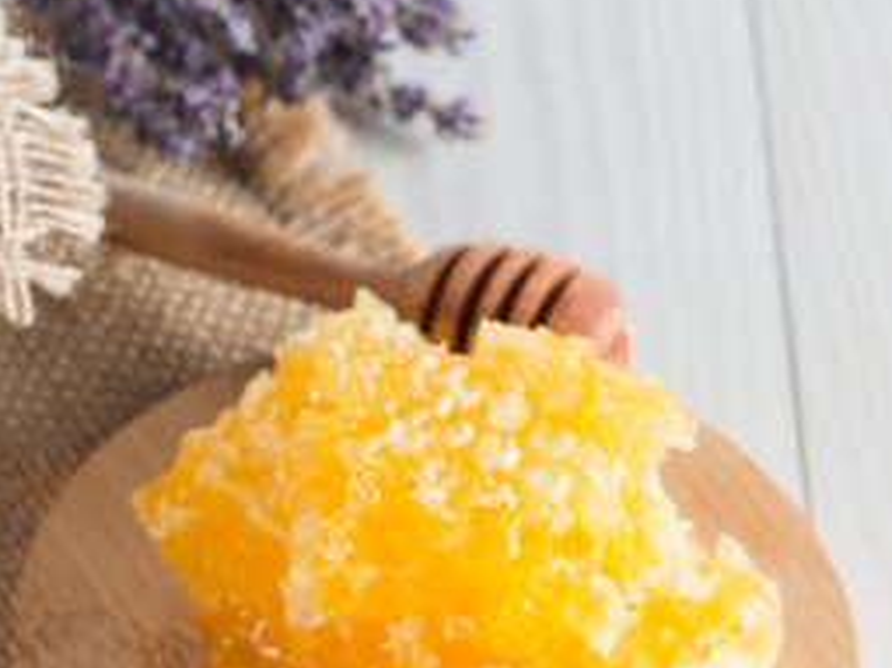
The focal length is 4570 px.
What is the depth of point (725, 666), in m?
0.636
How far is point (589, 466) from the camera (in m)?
0.626
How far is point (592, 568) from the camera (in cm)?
62.3
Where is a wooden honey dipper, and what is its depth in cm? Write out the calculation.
Position in the image: (404, 288)
Opposite edges: (110, 218), (627, 323)
Size in the image = √((627 − 110)² + (323 − 218)²) = 528 px
Real size ≈ 7.9 cm
Depth = focal length × real size / size in the image = 4570 × 7.9 / 528 = 68.4 cm
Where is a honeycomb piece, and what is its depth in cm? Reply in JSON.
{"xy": [459, 589], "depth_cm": 62.1}
